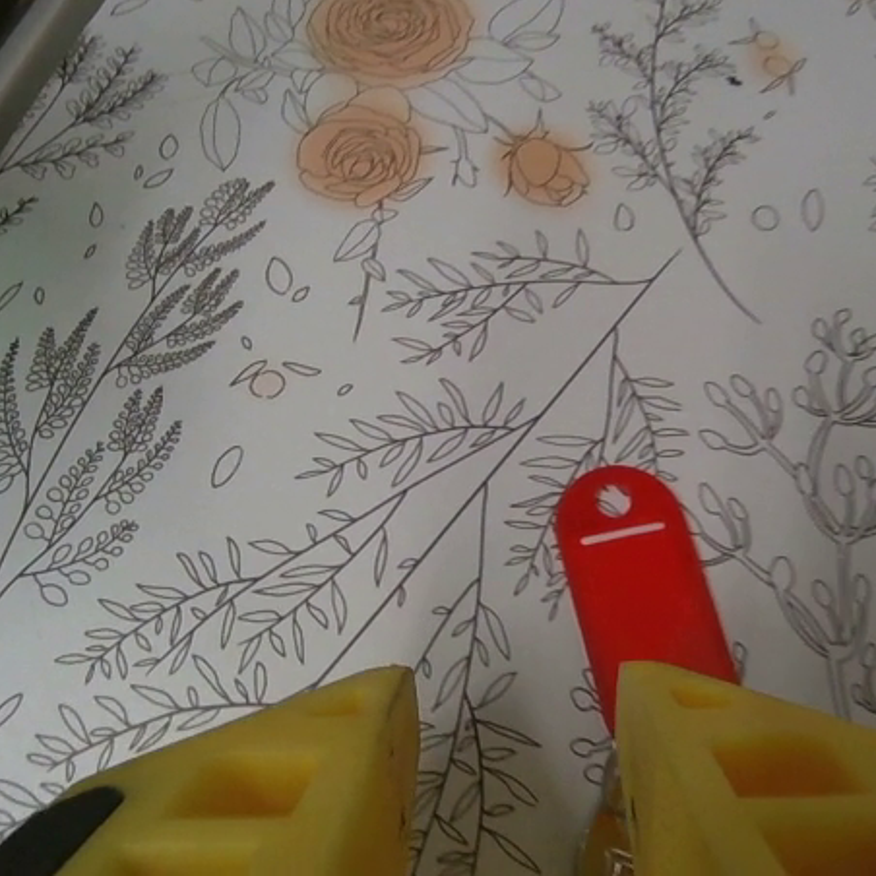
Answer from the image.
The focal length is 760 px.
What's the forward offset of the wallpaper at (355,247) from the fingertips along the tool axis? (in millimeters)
81 mm

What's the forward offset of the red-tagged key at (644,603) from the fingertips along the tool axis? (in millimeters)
25 mm

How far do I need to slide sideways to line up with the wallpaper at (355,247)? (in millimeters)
31 mm to the left

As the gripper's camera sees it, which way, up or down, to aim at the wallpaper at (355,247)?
up

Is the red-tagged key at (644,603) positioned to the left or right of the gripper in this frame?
right

